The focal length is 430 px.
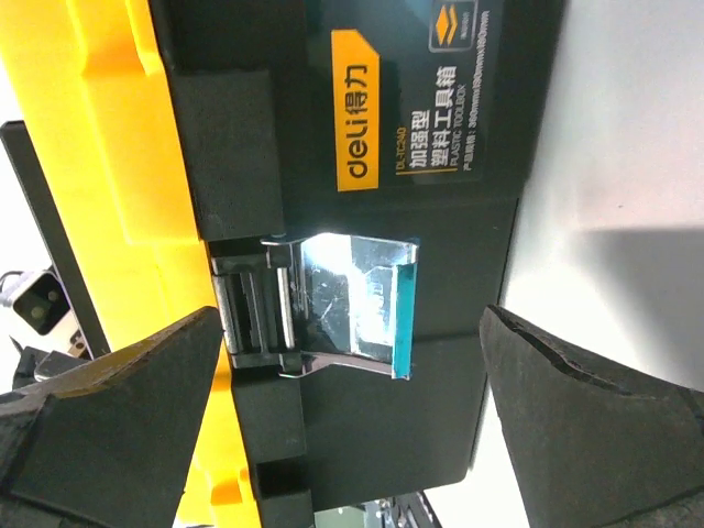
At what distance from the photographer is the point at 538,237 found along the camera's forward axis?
0.579 feet

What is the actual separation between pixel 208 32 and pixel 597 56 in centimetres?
11.9

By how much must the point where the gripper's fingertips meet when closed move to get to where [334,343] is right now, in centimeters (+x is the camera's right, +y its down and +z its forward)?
(-0.6, 1.4, 1.8)

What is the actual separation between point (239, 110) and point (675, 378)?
0.469 feet

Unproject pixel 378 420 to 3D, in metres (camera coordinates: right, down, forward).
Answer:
(0.012, 0.081, 0.221)

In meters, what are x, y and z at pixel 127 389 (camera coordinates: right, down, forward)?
(-0.046, 0.025, 0.086)

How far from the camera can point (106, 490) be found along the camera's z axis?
0.08 metres

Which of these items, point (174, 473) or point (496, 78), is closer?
point (174, 473)

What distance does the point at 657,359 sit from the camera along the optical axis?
122mm

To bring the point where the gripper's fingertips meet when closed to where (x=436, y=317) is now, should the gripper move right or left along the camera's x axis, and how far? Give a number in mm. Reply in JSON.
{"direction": "right", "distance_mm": 38}

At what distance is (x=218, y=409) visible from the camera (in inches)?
7.07

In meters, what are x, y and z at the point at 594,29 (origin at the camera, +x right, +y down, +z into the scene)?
(0.076, -0.074, 0.135)

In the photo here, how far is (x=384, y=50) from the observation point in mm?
135

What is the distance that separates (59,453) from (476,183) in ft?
0.49

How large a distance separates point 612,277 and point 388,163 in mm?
83

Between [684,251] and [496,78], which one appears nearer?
[684,251]

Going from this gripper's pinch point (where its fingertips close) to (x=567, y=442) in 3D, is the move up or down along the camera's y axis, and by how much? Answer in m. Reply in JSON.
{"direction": "down", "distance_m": 0.021}

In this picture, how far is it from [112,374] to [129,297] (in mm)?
70

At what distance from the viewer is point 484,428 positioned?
9.56 inches

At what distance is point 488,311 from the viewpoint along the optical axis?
142 mm

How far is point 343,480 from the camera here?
237mm

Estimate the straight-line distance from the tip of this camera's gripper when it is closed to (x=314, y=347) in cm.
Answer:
2.8

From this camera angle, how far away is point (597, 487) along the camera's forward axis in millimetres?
79

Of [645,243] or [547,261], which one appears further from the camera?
[547,261]

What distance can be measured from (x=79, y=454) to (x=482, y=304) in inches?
6.48
